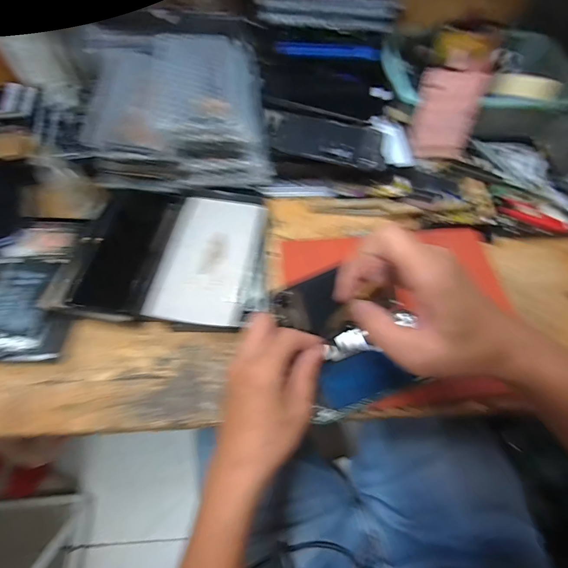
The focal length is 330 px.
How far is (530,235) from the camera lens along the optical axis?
41.7 cm

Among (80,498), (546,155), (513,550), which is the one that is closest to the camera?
(513,550)

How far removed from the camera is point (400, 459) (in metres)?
0.45

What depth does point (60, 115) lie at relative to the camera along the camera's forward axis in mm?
459

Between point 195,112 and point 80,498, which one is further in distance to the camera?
point 80,498

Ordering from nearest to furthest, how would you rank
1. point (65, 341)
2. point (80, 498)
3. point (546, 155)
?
point (65, 341) < point (546, 155) < point (80, 498)

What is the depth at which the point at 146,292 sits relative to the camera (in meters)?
0.35

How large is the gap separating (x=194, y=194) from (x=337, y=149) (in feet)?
0.60

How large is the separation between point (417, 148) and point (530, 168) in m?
0.15

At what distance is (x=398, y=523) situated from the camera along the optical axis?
410 millimetres

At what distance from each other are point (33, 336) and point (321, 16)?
509mm

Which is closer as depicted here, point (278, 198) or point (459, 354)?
point (459, 354)

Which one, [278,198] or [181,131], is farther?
[278,198]

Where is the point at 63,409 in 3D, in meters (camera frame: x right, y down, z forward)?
(-0.205, 0.117, 0.309)

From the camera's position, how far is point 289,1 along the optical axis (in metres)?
0.41

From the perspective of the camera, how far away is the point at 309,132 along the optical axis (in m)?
0.41

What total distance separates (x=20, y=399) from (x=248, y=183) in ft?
1.07

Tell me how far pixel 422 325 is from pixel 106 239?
34.5 centimetres

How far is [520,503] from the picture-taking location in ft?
1.41

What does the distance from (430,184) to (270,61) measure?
0.979 ft

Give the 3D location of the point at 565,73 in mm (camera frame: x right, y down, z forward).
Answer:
(421, -315, 497)

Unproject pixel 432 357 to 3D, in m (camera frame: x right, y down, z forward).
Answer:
(0.096, 0.048, 0.216)

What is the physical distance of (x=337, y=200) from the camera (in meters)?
0.44
